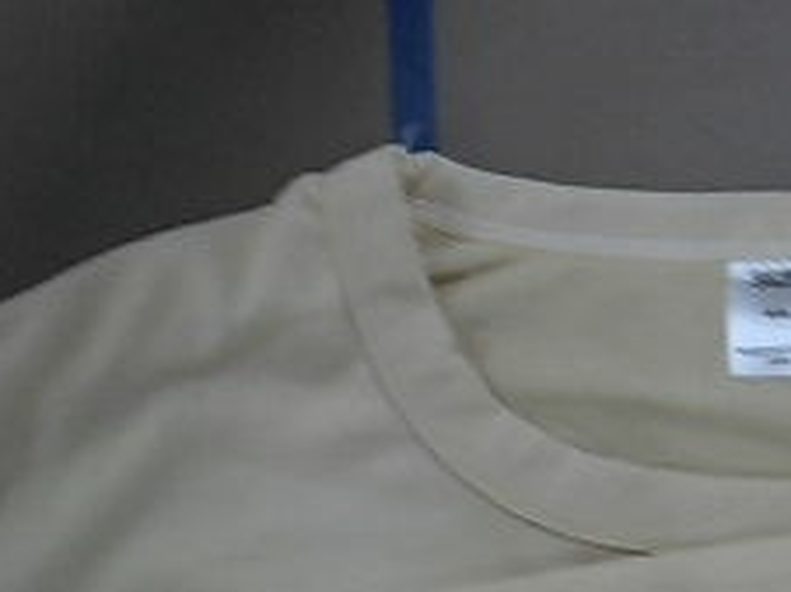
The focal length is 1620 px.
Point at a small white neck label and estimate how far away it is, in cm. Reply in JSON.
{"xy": [778, 292], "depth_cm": 33.8}
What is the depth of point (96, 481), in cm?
34.8
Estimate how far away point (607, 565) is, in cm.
32.8
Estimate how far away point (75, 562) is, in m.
0.344
